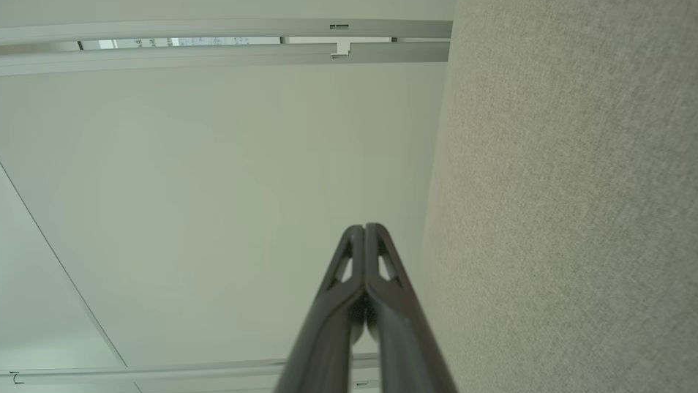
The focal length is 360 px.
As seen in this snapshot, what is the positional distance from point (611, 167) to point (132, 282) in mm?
1108

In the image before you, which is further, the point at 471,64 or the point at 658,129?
the point at 471,64

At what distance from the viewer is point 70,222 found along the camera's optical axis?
0.864 metres

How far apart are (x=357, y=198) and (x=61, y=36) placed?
0.666 metres

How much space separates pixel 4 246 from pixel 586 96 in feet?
4.027

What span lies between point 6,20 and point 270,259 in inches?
28.29

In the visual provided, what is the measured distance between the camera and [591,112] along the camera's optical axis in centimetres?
17.6

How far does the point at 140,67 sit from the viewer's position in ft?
2.252

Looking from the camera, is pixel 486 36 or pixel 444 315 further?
pixel 444 315

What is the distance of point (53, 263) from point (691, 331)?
120.6 centimetres

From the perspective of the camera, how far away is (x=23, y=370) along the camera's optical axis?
1137 millimetres

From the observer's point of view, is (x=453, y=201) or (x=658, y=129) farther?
(x=453, y=201)

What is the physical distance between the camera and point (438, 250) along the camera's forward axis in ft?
1.474

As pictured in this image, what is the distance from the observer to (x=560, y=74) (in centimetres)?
19.7

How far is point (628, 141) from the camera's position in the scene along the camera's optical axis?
0.510 feet

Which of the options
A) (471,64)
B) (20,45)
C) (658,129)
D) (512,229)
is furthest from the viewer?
(20,45)

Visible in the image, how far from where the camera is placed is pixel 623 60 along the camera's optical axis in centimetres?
15.6

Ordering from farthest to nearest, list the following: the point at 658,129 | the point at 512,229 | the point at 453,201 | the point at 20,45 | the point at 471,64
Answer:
1. the point at 20,45
2. the point at 453,201
3. the point at 471,64
4. the point at 512,229
5. the point at 658,129

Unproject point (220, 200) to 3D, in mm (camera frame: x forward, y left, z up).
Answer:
(856, 305, -10)

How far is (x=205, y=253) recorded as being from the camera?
0.936 m

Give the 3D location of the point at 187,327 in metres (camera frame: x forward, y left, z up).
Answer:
(1.083, 0.491, -0.399)

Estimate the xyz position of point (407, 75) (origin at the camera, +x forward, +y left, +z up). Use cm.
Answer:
(73.1, -11.9, 24.4)

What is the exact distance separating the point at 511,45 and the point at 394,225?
695 millimetres
